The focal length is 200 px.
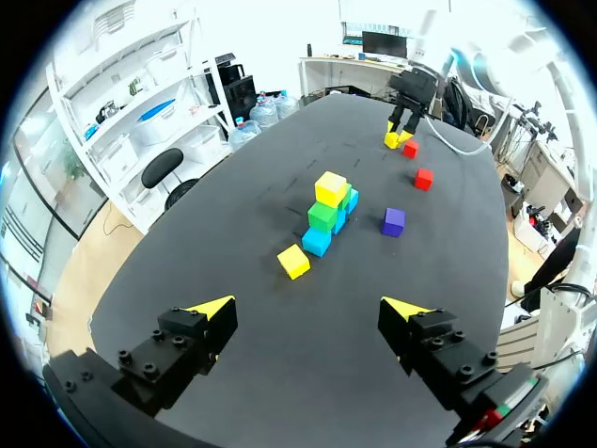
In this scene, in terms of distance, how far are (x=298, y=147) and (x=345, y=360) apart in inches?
17.45

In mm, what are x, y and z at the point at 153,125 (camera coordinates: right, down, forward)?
(-983, -663, 946)

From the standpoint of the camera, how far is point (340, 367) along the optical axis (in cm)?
18.6

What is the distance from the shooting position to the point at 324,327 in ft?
0.72

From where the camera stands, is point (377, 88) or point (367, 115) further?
point (377, 88)

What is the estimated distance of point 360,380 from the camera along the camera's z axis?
0.17 m

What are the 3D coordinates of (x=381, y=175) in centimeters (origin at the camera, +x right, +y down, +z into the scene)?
(16.7, -9.9, 36.9)

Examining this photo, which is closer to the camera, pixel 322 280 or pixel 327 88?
pixel 322 280

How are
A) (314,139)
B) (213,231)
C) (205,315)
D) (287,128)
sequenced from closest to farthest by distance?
(205,315) → (213,231) → (314,139) → (287,128)

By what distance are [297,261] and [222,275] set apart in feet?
0.40

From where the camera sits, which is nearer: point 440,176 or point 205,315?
point 205,315

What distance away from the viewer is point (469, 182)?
1.105ft

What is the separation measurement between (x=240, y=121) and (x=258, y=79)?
114.6 centimetres

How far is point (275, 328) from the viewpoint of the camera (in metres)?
0.23

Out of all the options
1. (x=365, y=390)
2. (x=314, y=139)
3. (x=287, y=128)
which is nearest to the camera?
(x=365, y=390)

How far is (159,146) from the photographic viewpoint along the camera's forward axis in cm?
106.5

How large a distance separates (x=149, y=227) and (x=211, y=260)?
138.5cm

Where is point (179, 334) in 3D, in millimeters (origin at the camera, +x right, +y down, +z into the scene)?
(-50, 45, 62)

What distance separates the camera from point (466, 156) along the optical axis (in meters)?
0.40

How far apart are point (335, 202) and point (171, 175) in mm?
1775

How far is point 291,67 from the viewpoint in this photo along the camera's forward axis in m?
2.14

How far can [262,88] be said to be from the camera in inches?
80.36

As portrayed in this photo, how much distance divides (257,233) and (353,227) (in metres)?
0.15
